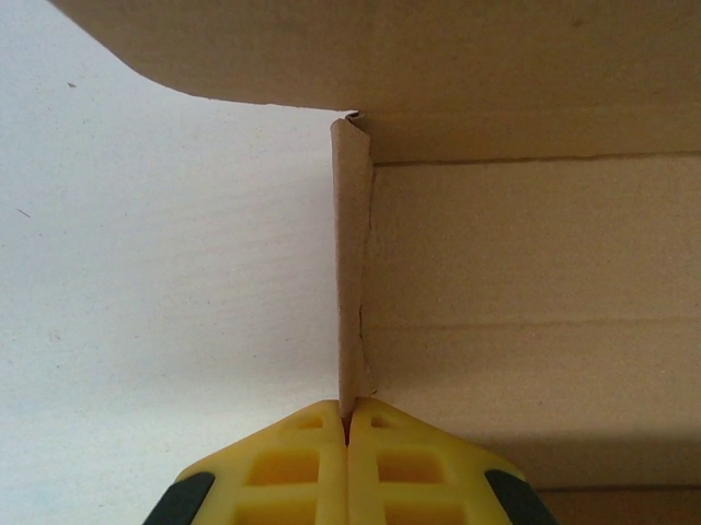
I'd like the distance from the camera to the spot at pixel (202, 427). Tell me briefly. Around 126 mm.
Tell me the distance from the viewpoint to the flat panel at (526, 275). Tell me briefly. Depth: 118 mm.
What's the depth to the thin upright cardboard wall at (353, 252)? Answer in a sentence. That's 119 mm.
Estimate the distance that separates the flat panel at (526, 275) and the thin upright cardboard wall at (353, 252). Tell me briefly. About 48 mm apart.
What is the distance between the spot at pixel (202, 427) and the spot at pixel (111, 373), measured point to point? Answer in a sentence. I'd say 31 mm.
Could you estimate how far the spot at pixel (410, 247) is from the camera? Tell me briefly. 120 mm or so.
